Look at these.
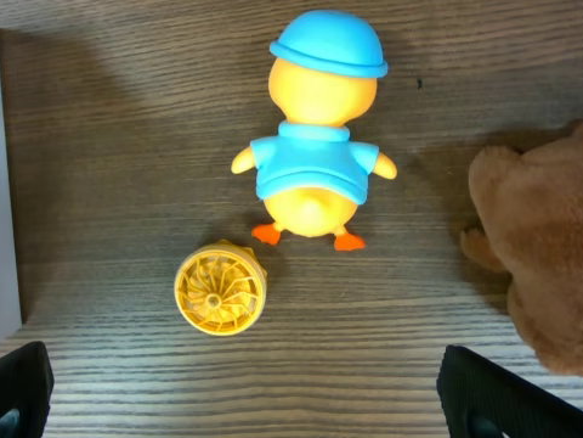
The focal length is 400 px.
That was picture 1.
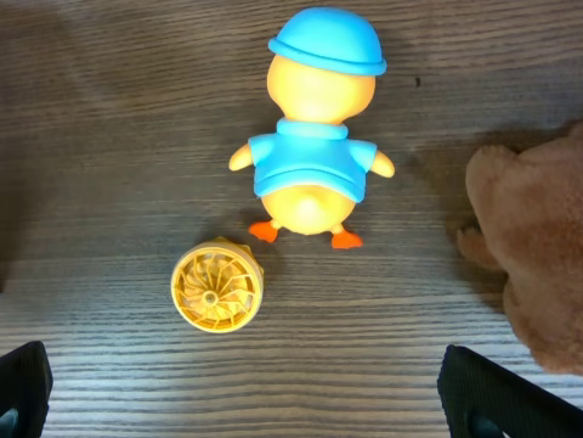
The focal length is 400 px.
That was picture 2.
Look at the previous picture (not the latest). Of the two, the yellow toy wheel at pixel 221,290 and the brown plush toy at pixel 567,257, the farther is the yellow toy wheel.
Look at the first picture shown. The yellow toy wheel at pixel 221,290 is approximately 2 inches in width.
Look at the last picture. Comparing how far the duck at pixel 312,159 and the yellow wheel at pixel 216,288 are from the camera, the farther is the yellow wheel.
